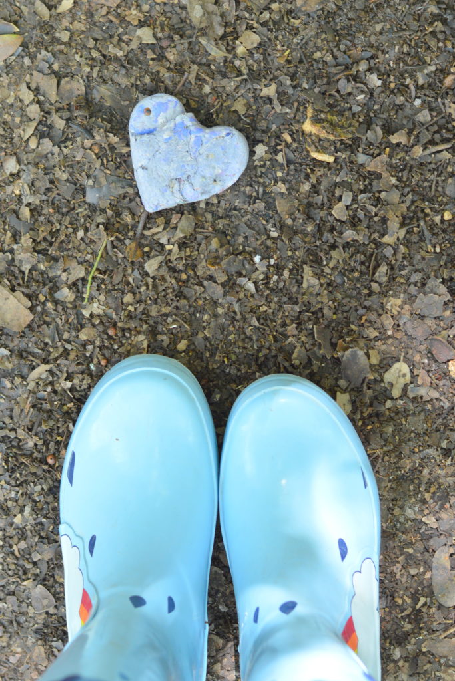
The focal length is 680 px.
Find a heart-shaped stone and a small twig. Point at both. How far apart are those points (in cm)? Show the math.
Heart-shaped stone: pixel (180, 153), depth ≈ 43.6 cm
Small twig: pixel (94, 271), depth ≈ 45.3 cm
Offset across the image ≈ 9.4 cm
Depth offset = 45.3 - 43.6 = 1.7 cm
Total distance = √(offset across the image² + depth offset²) = √(9.4² + 1.7²) = 9.6 cm
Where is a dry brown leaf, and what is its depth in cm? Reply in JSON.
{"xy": [328, 126], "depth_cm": 44.3}
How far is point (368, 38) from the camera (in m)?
0.443
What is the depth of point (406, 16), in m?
0.443
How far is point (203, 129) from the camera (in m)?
0.437
